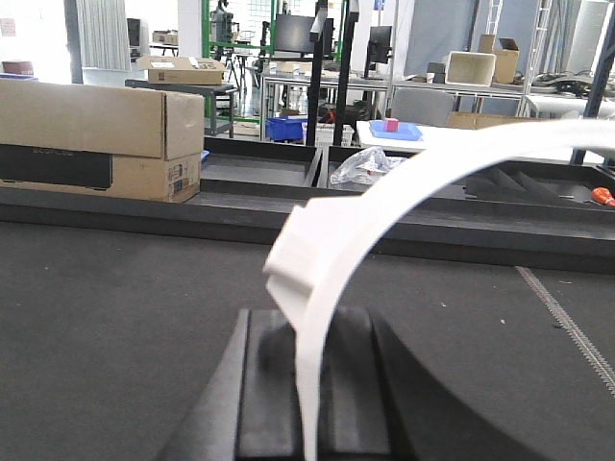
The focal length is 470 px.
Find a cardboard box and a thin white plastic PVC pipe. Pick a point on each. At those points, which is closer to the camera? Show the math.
Cardboard box: at (129, 143), depth ≈ 92.7 cm
Thin white plastic PVC pipe: at (325, 239), depth ≈ 9.4 cm
Comparison: 9.4 < 92.7
Answer: thin white plastic PVC pipe
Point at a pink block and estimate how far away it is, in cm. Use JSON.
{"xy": [391, 124], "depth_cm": 217.3}
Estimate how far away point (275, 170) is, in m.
1.606
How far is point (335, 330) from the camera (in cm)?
9.5
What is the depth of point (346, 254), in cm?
8.8
